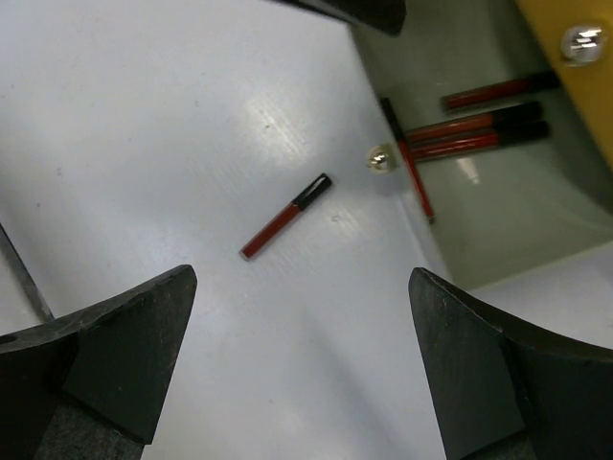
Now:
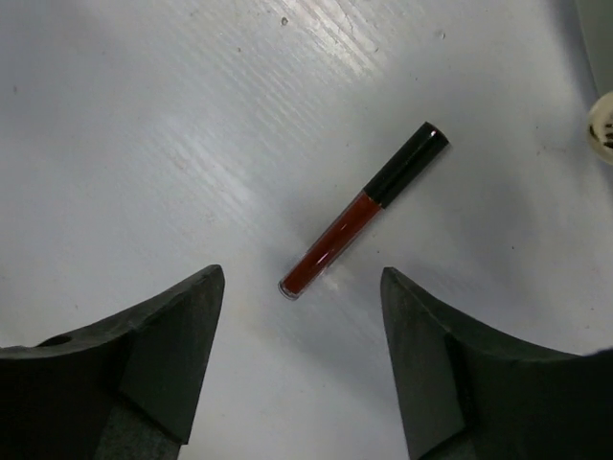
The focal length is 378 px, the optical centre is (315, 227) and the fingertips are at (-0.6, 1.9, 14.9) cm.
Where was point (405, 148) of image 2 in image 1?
[313, 183]
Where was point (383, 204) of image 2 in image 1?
[301, 208]
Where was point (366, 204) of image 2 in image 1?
[292, 208]
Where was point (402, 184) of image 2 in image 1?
[312, 199]
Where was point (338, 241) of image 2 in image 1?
[277, 226]
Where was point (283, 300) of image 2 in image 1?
[241, 261]
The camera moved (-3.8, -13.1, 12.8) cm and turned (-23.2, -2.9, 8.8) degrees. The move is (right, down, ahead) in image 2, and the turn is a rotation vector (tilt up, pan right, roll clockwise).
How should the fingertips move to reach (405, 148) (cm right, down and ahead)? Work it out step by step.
Same point in image 1: (313, 183)
Lens distortion: small
Corrected for the turn = (313, 183) rotated by (23.2, 2.9, -8.8) degrees = (313, 10)
Parallax in y = 10 - 148 = -138 px
Pixels from centre = 10 - 227 = -217 px
Depth = (focal length × move down - pixels from centre × move ahead) / parallax = (378 × (-13.1) - (-217) × 12.8) / (-138) = (-4951.8 - (-2777.6)) / (-138) = -2174.2 / (-138) = 15.8 cm
Right of the camera = (x - centre x) × depth / focal length = (405 - 315) × 15.8 / 378 = 3.8 cm
Down from the camera = (y - centre y) × depth / focal length = (148 - 227) × 15.8 / 378 = -3.3 cm
Offset = (right, down, depth) - fingertips = (3.8, -3.3, 15.8) - (-0.6, 1.9, 14.9) = (4.4, -5.2, 0.9) cm
Would the fingertips close on that exact spot? no
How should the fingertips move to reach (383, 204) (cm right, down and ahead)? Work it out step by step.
Same point in image 1: (301, 208)
Lens distortion: small
Corrected for the turn = (301, 208) rotated by (23.2, 2.9, -8.8) degrees = (304, 44)
Parallax in y = 44 - 204 = -160 px
Pixels from centre = 44 - 227 = -183 px
Depth = (focal length × move down - pixels from centre × move ahead) / parallax = (378 × (-13.1) - (-183) × 12.8) / (-160) = (-4951.8 - (-2342.4)) / (-160) = -2609.4 / (-160) = 16.3 cm
Right of the camera = (x - centre x) × depth / focal length = (383 - 315) × 16.3 / 378 = 2.9 cm
Down from the camera = (y - centre y) × depth / focal length = (204 - 227) × 16.3 / 378 = -1.0 cm
Offset = (right, down, depth) - fingertips = (2.9, -1.0, 16.3) - (-0.6, 1.9, 14.9) = (3.5, -2.9, 1.4) cm
Would the fingertips close on that exact spot? no
